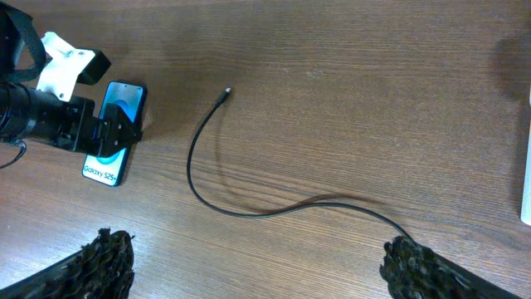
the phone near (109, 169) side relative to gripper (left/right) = left
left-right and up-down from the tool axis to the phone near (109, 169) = 9.1 inches to the left; 4.8 inches down
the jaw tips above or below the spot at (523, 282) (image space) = above
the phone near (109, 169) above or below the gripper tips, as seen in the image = above
